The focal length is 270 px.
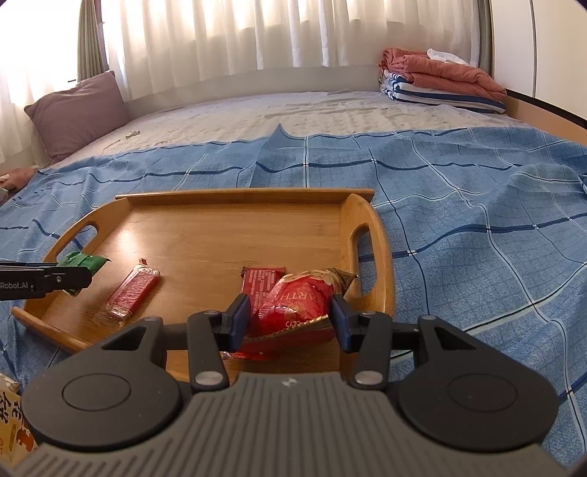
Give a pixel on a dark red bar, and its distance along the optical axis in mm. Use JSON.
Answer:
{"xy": [261, 280], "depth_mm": 205}

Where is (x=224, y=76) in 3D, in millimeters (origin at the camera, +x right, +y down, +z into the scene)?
(-371, -878, 1310)

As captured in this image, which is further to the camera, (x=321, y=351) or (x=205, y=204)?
(x=205, y=204)

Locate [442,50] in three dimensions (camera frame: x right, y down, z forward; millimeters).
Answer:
(845, -1031, 1097)

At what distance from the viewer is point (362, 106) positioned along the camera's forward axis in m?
0.898

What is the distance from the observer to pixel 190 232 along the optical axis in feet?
0.974

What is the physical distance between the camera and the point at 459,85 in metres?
0.857

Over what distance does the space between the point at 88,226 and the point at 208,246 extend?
211 mm

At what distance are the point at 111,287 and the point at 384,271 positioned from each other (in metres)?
0.253

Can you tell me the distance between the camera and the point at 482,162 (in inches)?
16.54

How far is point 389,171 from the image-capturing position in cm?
40.4

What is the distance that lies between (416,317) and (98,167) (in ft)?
2.547

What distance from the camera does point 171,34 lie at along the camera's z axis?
1.142 m

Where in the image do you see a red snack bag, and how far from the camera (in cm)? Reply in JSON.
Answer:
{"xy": [297, 301], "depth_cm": 12.9}

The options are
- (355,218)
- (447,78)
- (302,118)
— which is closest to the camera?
(355,218)

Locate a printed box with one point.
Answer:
[8,421]

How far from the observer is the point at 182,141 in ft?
2.307

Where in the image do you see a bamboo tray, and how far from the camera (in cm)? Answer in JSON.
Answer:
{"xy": [227, 234], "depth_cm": 28.8}

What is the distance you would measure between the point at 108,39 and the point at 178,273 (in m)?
1.900

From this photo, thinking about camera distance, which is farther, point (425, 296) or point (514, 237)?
point (514, 237)

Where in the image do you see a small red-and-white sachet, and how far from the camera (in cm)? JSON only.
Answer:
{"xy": [133, 289], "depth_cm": 21.5}

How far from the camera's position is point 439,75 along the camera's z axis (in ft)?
2.834
